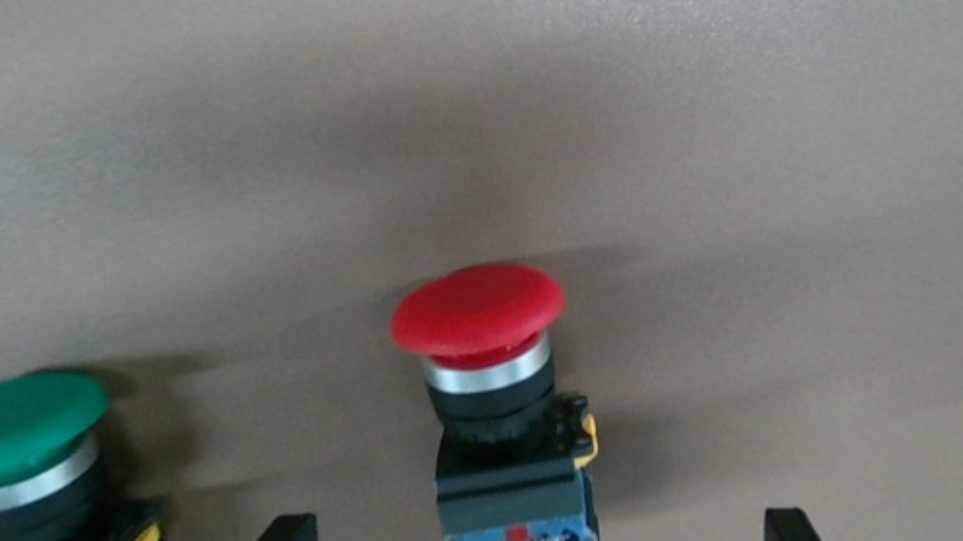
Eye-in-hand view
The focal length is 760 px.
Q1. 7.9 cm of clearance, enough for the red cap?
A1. Yes

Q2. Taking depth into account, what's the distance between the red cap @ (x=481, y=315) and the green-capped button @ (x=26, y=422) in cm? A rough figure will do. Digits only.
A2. 11

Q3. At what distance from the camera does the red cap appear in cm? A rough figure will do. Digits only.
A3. 17

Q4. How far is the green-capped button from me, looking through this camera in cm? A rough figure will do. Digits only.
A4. 17

